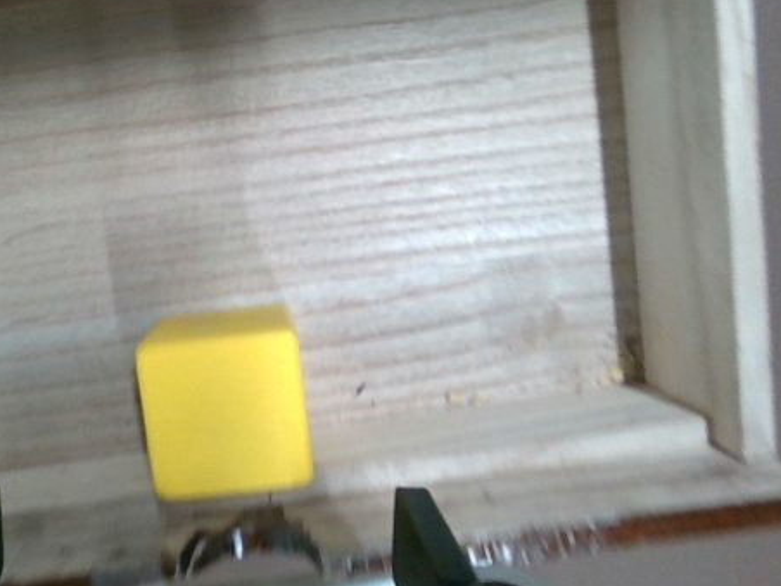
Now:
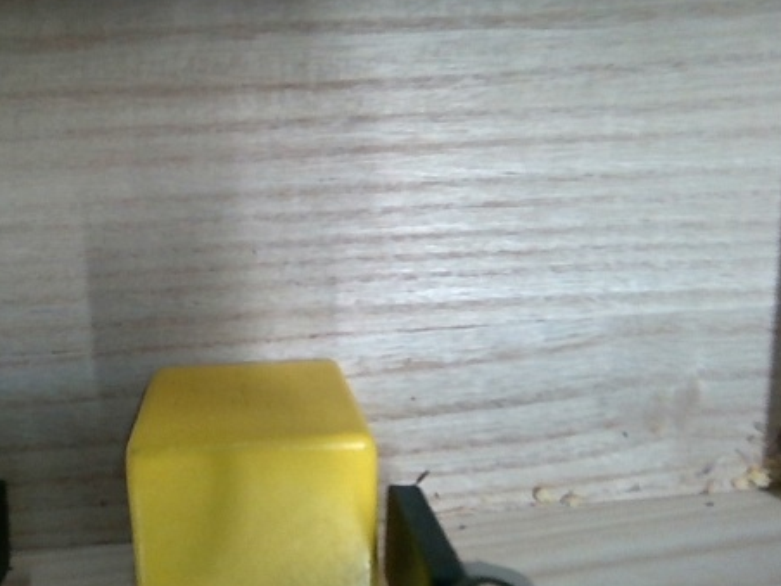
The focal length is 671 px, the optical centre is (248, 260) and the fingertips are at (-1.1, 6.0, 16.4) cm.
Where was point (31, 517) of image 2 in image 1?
[77, 436]
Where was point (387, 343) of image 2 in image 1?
[324, 289]
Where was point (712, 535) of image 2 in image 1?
[570, 409]
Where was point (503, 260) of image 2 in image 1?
[401, 223]
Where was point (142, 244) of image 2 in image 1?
[145, 230]
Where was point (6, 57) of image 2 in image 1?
[46, 109]
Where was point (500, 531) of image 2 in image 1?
[419, 422]
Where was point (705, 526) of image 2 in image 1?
[568, 405]
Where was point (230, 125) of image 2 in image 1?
[199, 142]
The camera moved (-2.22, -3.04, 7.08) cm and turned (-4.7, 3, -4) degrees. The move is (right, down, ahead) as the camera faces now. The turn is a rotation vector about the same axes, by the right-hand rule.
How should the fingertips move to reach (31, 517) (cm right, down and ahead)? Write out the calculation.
Same point in image 1: (77, 436)
Lens distortion: small
Corrected for the turn = (77, 436) rotated by (4.7, -3, 4) degrees = (32, 367)
Shift in y = 367 - 517 = -150 px
Pixels from centre = 367 - 260 = 107 px
Depth = (focal length * move down - pixels from centre * move ahead) / shift = (671 * (-3.04) - 107 * 7.08) / (-150) = (-2039.84 - 757.56) / (-150) = -2797.4 / (-150) = 18.6 cm
Right of the camera = (x - centre x) * depth / focal length = (31 - 248) * 18.6 / 671 = -6.0 cm
Down from the camera = (y - centre y) * depth / focal length = (517 - 260) * 18.6 / 671 = 7.1 cm
From the fingertips = (right, down, depth) - fingertips = (-6.0, 7.1, 18.6) - (-1.1, 6.0, 16.4) = (-4.9, 1.1, 2.2) cm
Between the fingers? no
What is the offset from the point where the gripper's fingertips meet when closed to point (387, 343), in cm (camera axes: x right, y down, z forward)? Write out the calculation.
Same point in image 1: (324, 289)
Lens distortion: small
Corrected for the turn = (324, 289) rotated by (4.7, -3, 4) degrees = (288, 238)
Shift in y = 238 - 343 = -105 px
Pixels from centre = 238 - 260 = -22 px
Depth = (focal length * move down - pixels from centre * move ahead) / shift = (671 * (-3.04) - (-22) * 7.08) / (-105) = (-2039.84 - (-155.76)) / (-105) = -1884.08 / (-105) = 17.9 cm
Right of the camera = (x - centre x) * depth / focal length = (387 - 248) * 17.9 / 671 = 3.7 cm
Down from the camera = (y - centre y) * depth / focal length = (343 - 260) * 17.9 / 671 = 2.2 cm
From the fingertips = (right, down, depth) - fingertips = (3.7, 2.2, 17.9) - (-1.1, 6.0, 16.4) = (4.8, -3.8, 1.5) cm
Between the fingers? no
